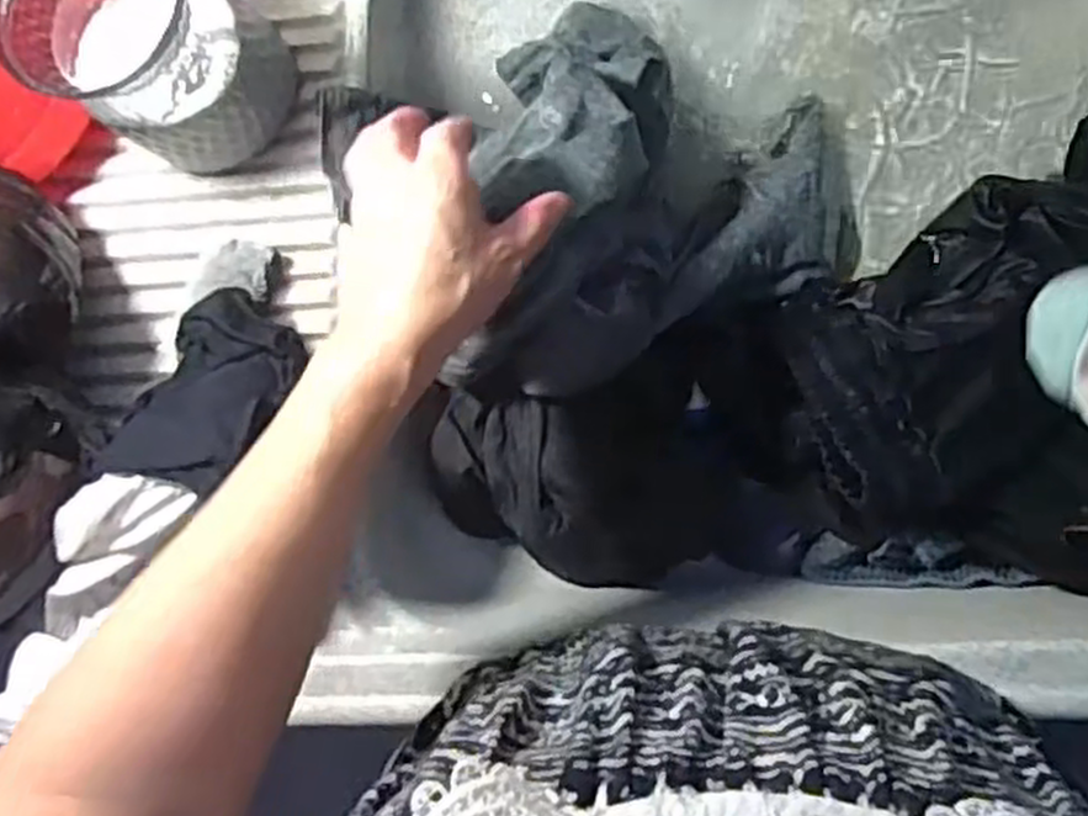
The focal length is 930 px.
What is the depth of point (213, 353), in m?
0.482
